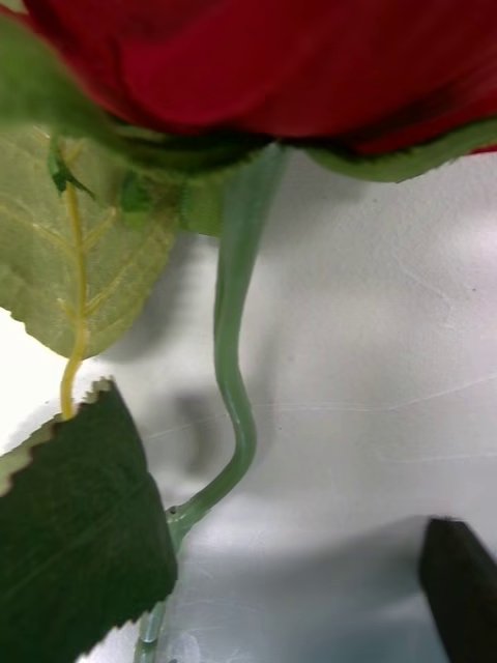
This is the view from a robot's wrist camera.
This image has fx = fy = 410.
Is the distance from the camera to the spot at (142, 227) greater than the distance to the spot at (312, 593)? Return a boolean. False
Which is nearest the camera out of the spot at (100, 650) and the spot at (290, 289)? The spot at (290, 289)
What is the distance between the camera and the green stem at pixel (233, 341)? Don't use digits. Nine centimetres
Quick one: depth of the spot at (441, 599)? Don't use digits. Nine centimetres
